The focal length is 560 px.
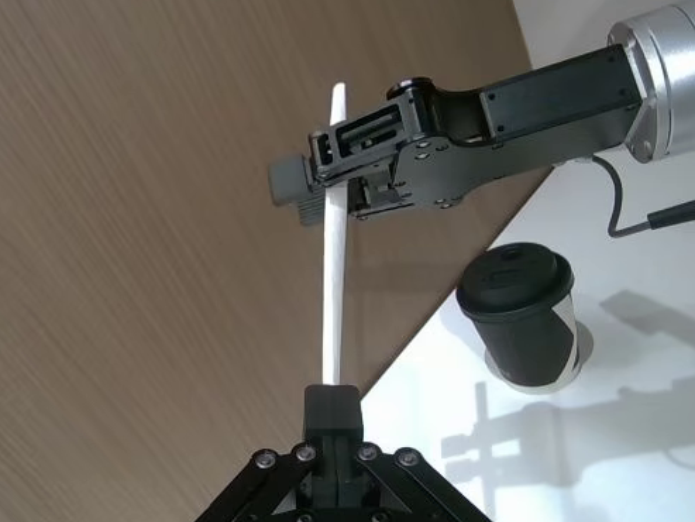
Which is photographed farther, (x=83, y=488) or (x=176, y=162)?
(x=176, y=162)

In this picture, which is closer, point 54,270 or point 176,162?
point 54,270

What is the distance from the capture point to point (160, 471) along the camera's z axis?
15.98 inches

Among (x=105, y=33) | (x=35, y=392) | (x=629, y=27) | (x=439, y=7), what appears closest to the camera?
(x=629, y=27)

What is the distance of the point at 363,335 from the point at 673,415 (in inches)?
10.60

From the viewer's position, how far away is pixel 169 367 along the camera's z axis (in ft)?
1.354

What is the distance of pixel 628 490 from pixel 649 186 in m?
0.438

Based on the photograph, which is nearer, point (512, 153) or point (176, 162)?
point (512, 153)

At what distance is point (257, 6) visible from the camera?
1.532 ft

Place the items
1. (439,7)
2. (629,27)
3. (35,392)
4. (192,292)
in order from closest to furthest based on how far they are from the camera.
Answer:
(629,27), (35,392), (192,292), (439,7)

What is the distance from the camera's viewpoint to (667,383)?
42.4cm

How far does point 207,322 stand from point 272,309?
0.213ft

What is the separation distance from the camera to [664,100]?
0.206 meters

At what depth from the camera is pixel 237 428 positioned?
0.455m

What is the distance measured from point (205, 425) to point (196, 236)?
0.495 ft

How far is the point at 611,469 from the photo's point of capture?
0.380 meters

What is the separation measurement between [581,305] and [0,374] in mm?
490

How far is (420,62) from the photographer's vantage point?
62.0 centimetres

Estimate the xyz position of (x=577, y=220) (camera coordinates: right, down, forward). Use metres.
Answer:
(0.275, -0.048, 0.686)

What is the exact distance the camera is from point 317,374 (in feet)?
1.696

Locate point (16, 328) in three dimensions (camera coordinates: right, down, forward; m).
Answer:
(-0.211, 0.043, 0.338)

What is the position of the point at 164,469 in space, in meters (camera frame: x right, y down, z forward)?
(-0.140, 0.159, 0.409)

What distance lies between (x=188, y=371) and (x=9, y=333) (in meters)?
0.133
